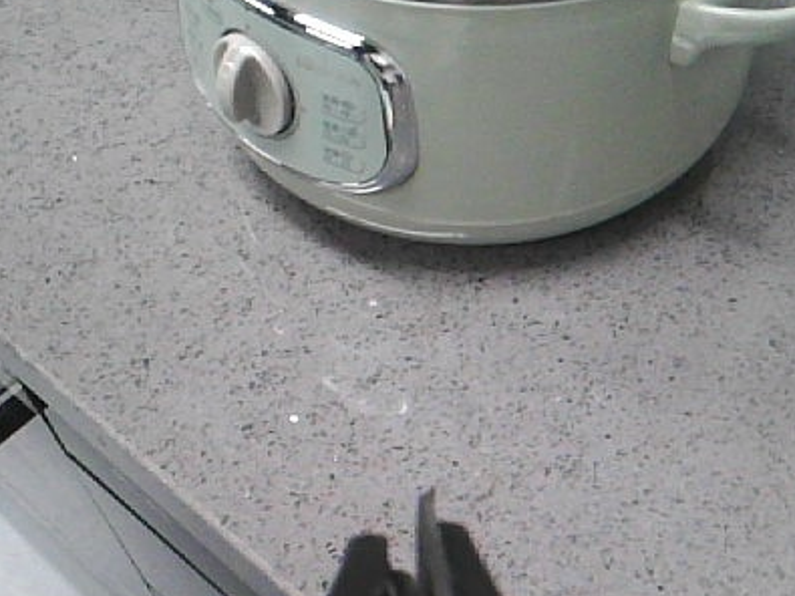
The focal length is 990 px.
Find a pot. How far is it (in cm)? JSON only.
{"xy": [445, 107], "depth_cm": 34.2}
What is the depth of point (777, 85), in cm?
48.5
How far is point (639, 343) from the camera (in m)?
0.40
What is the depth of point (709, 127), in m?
0.40
